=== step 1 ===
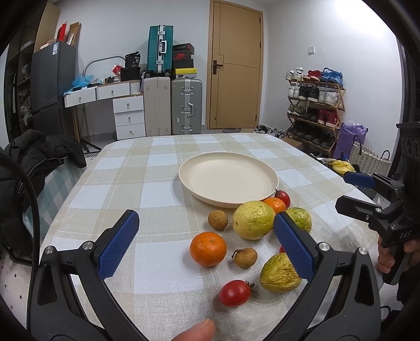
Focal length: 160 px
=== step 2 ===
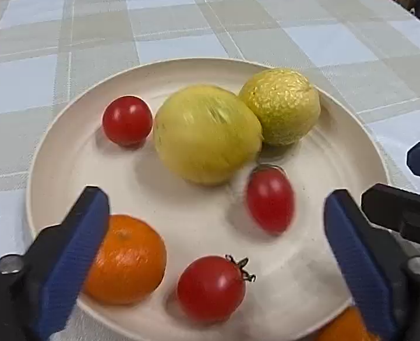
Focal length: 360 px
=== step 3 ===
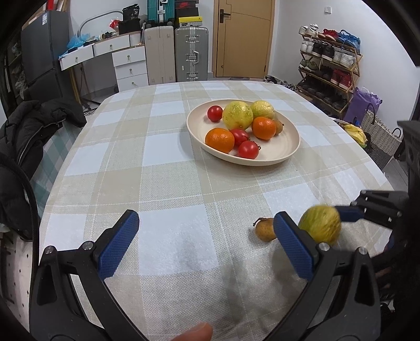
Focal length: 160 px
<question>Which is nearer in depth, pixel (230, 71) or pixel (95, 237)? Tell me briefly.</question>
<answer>I'd say pixel (95, 237).</answer>
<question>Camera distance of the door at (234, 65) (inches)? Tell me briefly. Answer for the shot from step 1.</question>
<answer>Roughly 105 inches from the viewpoint.</answer>
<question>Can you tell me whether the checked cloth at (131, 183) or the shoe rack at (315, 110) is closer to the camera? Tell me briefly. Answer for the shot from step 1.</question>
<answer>The checked cloth sits closer.</answer>
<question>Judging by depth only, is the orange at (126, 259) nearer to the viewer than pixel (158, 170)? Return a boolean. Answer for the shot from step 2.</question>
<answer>true</answer>
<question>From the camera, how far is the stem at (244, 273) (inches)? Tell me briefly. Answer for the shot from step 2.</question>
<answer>8 inches.</answer>
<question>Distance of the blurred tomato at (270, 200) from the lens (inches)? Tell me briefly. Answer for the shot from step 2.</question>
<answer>Its depth is about 9 inches.</answer>
